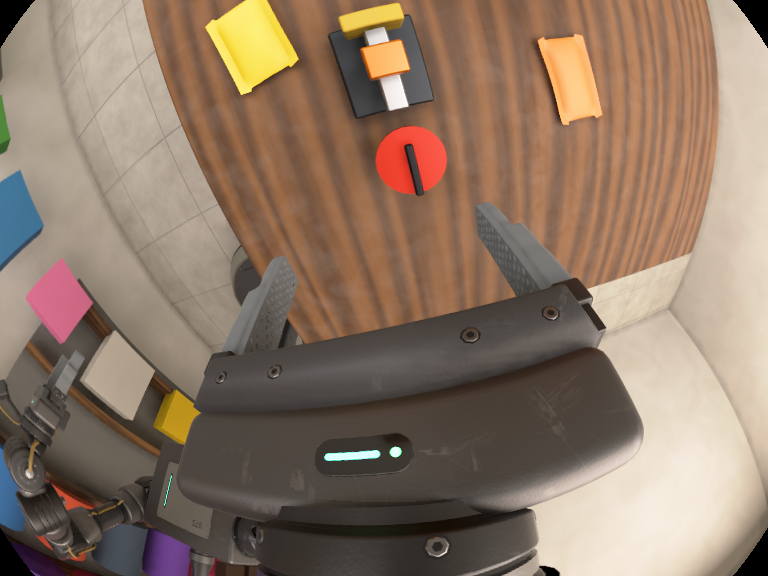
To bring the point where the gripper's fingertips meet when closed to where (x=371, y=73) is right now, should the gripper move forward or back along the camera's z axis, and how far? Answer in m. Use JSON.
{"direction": "forward", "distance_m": 0.046}

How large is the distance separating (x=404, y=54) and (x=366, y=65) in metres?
0.037

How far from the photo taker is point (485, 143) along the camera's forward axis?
0.324 m

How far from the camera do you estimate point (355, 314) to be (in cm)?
51.6

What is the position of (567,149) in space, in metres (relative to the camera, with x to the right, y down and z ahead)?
(0.285, -0.215, 0.319)

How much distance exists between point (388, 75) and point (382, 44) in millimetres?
33

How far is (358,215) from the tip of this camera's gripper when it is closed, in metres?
0.257

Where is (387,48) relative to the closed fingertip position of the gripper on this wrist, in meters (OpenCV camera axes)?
(0.005, -0.193, 0.030)

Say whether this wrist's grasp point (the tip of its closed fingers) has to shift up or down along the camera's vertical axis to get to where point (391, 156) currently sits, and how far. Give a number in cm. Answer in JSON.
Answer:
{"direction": "up", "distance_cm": 12.0}

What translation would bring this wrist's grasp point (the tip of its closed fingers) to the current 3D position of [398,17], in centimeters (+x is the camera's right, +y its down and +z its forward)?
(1.5, -22.6, 1.3)

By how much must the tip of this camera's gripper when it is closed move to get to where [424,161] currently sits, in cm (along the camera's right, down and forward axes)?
(4.7, -11.6, 13.0)

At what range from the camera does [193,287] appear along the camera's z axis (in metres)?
1.424

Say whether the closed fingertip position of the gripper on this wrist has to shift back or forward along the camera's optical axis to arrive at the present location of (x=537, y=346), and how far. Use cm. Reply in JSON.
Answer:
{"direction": "back", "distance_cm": 9.9}

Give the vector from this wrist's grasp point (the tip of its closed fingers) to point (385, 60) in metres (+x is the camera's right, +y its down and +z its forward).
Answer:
(0.003, -0.183, 0.038)

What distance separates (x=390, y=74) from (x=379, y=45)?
0.104ft

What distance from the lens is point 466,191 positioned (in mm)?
370

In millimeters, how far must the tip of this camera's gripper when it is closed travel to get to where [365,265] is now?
298

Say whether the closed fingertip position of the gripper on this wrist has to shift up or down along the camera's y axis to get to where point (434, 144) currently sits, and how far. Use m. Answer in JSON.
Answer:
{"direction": "up", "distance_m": 0.133}

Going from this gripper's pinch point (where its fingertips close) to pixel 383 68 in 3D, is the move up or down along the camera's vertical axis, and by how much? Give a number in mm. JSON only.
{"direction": "up", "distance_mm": 176}

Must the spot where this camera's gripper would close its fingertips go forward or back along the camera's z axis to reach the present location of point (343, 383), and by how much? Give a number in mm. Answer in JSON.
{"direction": "back", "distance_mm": 92}
